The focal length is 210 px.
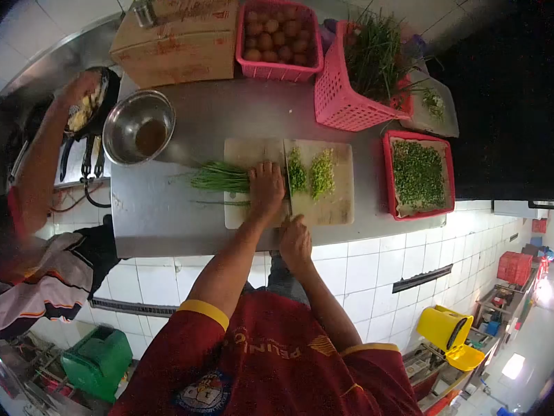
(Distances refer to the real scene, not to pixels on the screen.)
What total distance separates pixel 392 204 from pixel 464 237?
243.1 centimetres

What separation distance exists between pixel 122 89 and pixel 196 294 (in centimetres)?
61.4

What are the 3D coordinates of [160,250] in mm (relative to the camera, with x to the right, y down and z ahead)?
(-304, 112, 490)

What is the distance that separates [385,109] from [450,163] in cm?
53.2

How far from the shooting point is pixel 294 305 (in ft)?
1.374

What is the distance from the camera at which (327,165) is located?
559 millimetres

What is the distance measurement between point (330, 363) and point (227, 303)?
0.190m

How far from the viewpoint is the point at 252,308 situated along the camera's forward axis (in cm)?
38.1

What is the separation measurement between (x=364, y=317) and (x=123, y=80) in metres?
2.132

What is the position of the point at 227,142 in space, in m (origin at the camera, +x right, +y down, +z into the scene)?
(-0.126, -0.170, 0.522)

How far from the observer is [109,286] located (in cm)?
113.9

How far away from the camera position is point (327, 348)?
281 millimetres

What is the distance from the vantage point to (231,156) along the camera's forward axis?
0.516m

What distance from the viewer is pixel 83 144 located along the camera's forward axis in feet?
1.831

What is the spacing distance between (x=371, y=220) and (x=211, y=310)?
0.519 m

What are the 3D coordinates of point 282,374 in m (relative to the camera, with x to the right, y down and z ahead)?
(0.010, 0.217, 0.215)

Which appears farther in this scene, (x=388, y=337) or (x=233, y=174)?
(x=388, y=337)

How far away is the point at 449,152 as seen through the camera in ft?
1.999

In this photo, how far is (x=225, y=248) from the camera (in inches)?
14.42
